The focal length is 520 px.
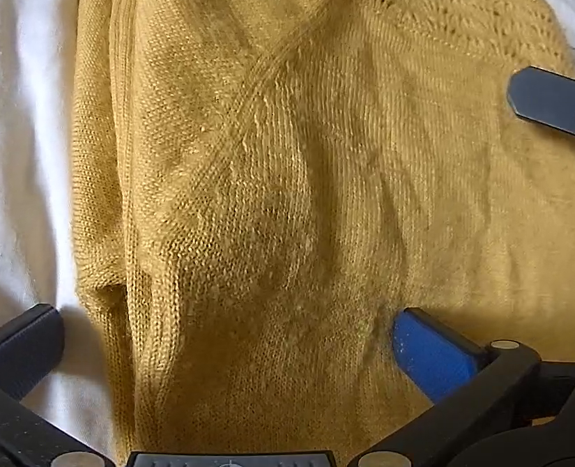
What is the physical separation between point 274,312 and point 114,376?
1.66 inches

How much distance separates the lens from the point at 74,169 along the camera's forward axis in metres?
0.13

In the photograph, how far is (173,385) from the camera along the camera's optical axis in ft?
0.35

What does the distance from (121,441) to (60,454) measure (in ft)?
0.19

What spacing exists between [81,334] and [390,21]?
14.5 cm

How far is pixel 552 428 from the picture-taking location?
6.9 centimetres

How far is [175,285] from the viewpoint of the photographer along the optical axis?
0.10 meters

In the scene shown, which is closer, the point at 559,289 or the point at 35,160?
the point at 35,160

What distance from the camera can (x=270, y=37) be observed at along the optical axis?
5.44 inches

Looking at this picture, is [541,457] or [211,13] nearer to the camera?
[541,457]

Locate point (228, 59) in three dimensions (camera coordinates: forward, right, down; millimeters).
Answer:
(129, -15, -45)

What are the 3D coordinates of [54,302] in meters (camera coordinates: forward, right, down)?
(0.125, -0.060, 0.019)

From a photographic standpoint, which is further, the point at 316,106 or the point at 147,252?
the point at 316,106

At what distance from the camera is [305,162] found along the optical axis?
0.13 metres

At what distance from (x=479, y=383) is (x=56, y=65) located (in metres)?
0.15

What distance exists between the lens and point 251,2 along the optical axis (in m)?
0.14

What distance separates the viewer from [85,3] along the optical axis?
0.15 m

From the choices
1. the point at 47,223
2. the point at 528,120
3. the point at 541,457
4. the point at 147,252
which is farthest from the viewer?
the point at 528,120

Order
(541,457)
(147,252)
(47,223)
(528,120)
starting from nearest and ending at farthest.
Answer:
(541,457), (147,252), (47,223), (528,120)

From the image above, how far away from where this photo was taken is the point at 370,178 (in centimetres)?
14.2

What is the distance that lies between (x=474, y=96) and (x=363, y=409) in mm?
111

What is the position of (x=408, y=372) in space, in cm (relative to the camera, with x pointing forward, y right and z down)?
(12.4, 3.1, 3.5)

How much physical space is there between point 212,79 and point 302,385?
79mm
